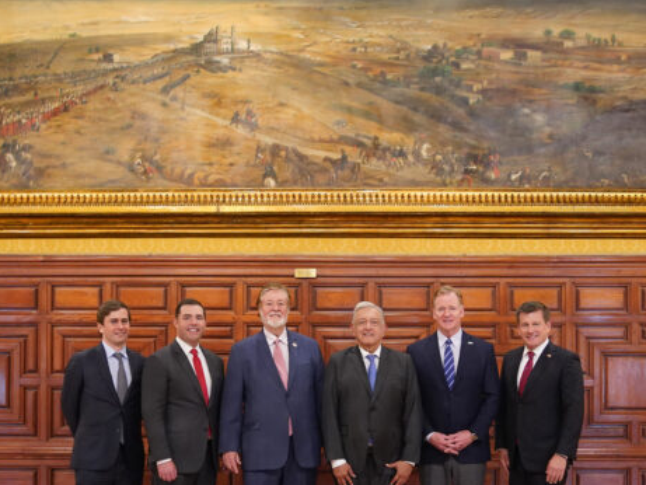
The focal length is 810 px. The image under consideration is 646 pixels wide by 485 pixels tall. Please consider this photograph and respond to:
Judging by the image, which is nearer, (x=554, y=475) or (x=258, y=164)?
(x=554, y=475)

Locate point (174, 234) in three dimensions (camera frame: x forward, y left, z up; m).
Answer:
(5.26, 0.97, 0.05)

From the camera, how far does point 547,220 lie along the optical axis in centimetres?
523

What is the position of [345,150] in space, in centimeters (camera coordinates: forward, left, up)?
(529, -15, 60)

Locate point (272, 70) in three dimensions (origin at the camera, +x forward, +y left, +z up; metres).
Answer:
(5.32, 0.33, 1.12)

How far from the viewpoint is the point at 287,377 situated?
4.34m

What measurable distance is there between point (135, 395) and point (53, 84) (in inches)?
88.4

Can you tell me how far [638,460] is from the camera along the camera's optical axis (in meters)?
5.10

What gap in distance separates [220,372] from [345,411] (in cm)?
72

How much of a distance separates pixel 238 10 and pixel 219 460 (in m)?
2.88

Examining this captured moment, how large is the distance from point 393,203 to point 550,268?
42.4 inches

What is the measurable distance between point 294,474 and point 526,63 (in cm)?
299

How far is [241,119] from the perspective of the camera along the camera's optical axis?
5309 mm

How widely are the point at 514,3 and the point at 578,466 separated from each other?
9.85ft

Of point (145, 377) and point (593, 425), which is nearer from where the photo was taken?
point (145, 377)

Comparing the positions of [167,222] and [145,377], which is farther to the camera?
[167,222]

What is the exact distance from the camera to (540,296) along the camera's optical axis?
5.15 m

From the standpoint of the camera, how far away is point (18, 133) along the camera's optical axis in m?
5.33

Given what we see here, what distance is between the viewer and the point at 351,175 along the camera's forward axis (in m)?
5.28

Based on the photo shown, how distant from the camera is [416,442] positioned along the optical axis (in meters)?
4.25

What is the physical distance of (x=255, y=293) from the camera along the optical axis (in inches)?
203
